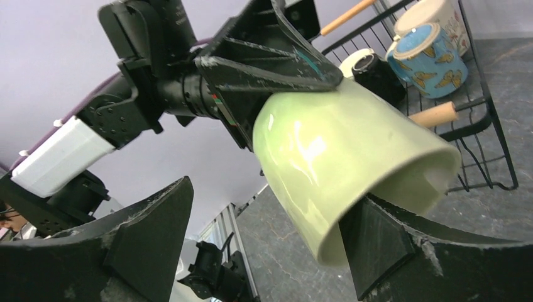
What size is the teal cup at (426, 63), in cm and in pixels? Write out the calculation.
Actual size ≈ 13.4 cm
Edges: (408, 33), (446, 94)
Size in pixels = sqrt((446 - 408)^2 + (94 - 33)^2) = 72 px
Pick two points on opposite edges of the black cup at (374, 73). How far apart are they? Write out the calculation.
Actual size ≈ 13.1 cm
Edges: (357, 61), (404, 96)
Size in pixels = sqrt((404 - 357)^2 + (96 - 61)^2) = 59 px
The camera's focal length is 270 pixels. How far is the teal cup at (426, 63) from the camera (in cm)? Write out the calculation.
Depth = focal length * actual size / size in pixels = 270 * 13.4 / 72 = 50.2 cm
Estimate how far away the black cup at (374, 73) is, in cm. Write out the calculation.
Depth = focal length * actual size / size in pixels = 270 * 13.1 / 59 = 59.9 cm
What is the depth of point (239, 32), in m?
0.179
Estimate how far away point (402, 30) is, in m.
0.532
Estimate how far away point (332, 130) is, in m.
0.130
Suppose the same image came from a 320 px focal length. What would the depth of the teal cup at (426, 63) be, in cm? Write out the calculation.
Depth = focal length * actual size / size in pixels = 320 * 13.4 / 72 = 59.6 cm
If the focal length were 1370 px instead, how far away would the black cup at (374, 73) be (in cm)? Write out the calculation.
Depth = focal length * actual size / size in pixels = 1370 * 13.1 / 59 = 304.2 cm
